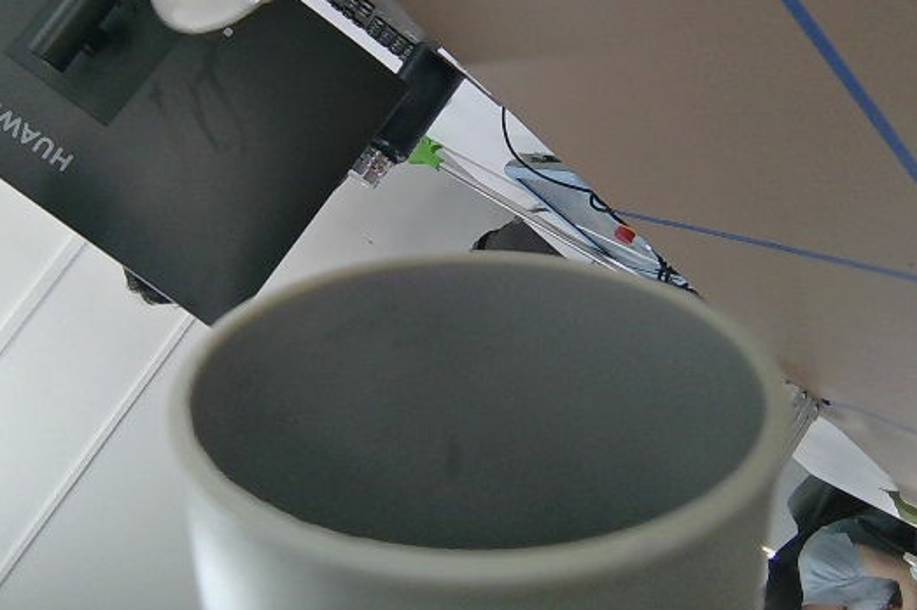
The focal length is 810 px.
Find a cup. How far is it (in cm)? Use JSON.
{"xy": [469, 450], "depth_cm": 15.1}
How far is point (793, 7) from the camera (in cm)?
41.8
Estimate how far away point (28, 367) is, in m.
2.492
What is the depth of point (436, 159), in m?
1.554
